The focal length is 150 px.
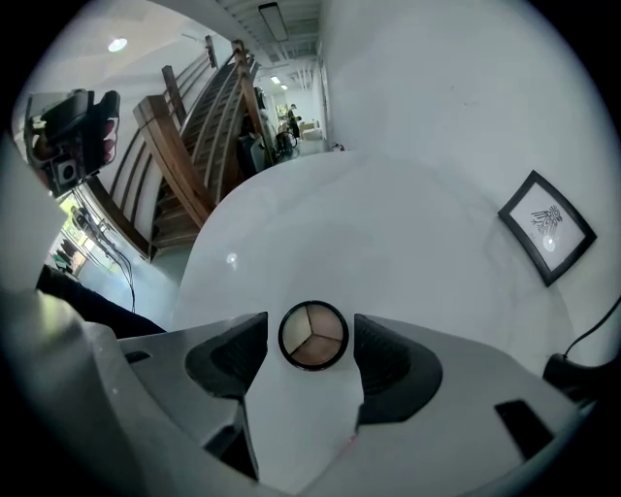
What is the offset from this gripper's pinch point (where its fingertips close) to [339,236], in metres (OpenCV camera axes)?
(0.046, -0.061, 0.079)

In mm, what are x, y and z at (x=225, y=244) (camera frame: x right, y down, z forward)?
(-128, 2, 206)

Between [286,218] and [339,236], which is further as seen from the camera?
[286,218]

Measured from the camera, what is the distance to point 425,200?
0.677 feet

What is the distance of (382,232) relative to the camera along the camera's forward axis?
0.178 m

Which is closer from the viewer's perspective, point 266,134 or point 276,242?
point 276,242

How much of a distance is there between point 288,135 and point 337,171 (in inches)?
152.19

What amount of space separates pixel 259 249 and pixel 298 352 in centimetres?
13.5

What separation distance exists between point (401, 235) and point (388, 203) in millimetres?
69

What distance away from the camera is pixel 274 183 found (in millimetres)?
308

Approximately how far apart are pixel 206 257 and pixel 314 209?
0.604 ft

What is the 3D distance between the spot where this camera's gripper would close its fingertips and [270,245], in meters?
0.109

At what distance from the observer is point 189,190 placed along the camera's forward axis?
79.7cm

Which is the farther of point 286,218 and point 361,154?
point 361,154

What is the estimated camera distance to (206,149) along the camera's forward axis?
1061 millimetres

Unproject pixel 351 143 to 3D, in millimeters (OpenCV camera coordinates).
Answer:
(414, -958, 1215)

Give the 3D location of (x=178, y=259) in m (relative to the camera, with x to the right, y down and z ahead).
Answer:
(-1.455, 0.191, 1.296)

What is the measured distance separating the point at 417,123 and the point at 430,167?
170 mm

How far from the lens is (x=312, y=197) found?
0.820 feet

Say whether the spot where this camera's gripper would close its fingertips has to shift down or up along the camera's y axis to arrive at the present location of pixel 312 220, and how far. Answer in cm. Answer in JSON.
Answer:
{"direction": "up", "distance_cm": 8.5}

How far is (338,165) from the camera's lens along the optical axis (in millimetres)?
329

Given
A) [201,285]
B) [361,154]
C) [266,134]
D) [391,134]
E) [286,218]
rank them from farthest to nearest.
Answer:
[266,134] → [391,134] → [361,154] → [286,218] → [201,285]

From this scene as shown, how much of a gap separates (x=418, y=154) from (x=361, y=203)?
1.379 ft

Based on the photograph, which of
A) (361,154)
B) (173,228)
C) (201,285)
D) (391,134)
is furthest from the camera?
(173,228)

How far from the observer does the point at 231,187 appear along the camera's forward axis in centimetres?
153.6

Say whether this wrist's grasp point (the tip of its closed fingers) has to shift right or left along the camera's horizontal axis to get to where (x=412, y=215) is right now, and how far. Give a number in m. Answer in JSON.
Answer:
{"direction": "right", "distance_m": 0.162}

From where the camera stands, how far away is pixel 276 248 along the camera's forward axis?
187 millimetres
